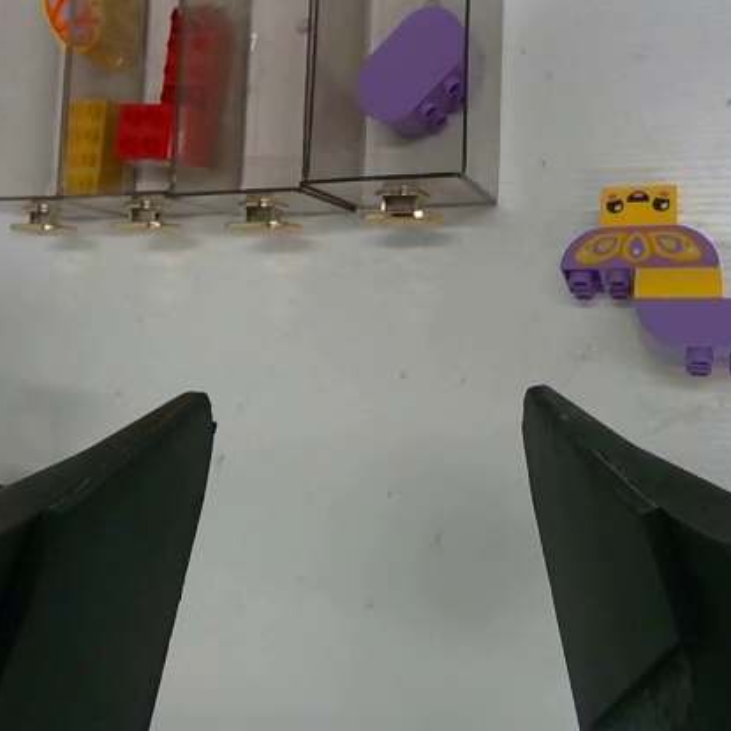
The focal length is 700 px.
Starting at the yellow lego at (652, 203) and applying the offset to the purple lego at (413, 78) twice, on which side of the purple lego at (413, 78) do you land, left or right? Left
For someone facing the lens head-on, which arm, left or right, would have to reach across their body to touch the yellow lego at (652, 203)? Right
